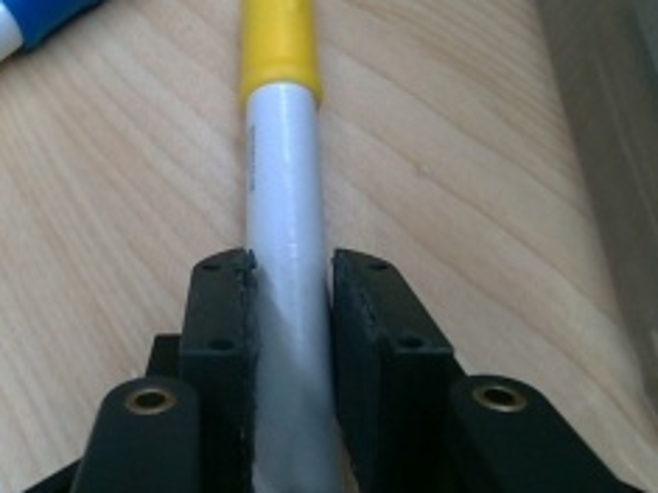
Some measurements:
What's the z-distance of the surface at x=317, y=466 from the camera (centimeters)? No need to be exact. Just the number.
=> 8
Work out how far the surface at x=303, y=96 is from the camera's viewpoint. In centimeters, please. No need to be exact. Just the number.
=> 12
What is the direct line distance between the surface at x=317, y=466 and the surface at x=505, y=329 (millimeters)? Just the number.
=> 57
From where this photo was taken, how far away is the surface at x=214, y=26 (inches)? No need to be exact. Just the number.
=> 6
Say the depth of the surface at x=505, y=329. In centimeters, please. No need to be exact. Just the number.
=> 12
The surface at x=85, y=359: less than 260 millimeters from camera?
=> Yep
